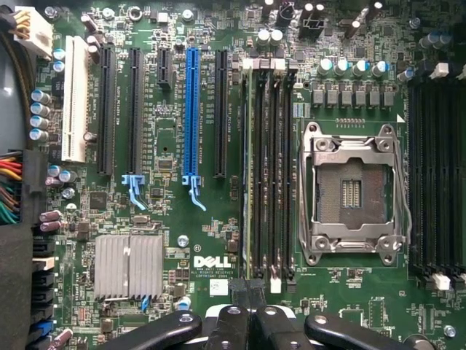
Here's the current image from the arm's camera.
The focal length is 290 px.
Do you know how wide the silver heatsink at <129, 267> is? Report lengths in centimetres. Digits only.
4.6
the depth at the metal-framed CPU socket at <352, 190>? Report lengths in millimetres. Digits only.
210
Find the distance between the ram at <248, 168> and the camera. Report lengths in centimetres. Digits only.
18.3
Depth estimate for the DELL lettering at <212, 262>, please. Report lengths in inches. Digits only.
8.2
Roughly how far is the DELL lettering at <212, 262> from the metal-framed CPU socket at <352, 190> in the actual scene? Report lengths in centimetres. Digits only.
11.5
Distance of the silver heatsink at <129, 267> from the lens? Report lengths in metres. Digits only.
0.199
